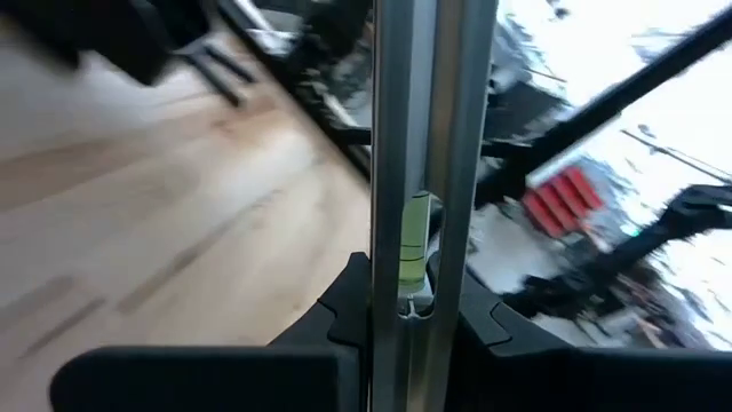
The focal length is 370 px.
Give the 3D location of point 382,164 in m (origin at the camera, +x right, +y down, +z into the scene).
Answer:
(0.002, -0.007, 0.060)

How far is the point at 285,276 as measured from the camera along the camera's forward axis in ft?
1.14

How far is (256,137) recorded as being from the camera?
45.2cm

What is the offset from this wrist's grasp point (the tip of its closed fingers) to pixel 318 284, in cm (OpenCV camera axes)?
(-6.1, 5.8, 26.8)

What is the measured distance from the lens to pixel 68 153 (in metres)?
0.25

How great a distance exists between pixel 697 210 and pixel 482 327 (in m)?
0.62

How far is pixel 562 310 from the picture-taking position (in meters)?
0.65

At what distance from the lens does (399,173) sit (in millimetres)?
60

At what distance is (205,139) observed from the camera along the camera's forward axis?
0.37 metres

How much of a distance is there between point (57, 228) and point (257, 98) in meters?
0.34

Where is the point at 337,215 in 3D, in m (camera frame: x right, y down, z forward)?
(-0.041, 0.009, 0.495)

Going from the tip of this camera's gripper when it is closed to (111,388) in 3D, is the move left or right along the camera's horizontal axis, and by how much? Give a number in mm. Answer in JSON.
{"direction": "left", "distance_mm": 35}

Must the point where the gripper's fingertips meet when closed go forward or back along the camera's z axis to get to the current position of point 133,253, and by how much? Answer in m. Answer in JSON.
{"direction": "forward", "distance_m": 0.136}

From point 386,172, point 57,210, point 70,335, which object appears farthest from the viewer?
point 57,210

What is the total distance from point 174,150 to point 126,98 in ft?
0.19

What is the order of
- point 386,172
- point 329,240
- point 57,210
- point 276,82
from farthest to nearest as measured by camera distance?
point 276,82
point 329,240
point 57,210
point 386,172

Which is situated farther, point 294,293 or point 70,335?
point 294,293

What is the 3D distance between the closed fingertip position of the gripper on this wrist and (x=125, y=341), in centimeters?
19.0

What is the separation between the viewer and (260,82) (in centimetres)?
55.1

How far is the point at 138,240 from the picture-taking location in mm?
254

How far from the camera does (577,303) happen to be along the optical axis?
2.077ft

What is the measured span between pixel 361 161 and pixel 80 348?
0.49 m

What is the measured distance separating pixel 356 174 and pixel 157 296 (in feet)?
1.38

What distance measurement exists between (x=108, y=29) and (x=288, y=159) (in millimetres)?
258

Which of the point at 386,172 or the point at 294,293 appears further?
the point at 294,293

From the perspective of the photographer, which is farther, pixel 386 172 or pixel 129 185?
pixel 129 185

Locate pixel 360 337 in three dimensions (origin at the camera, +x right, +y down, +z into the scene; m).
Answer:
(-0.001, 0.021, 0.061)
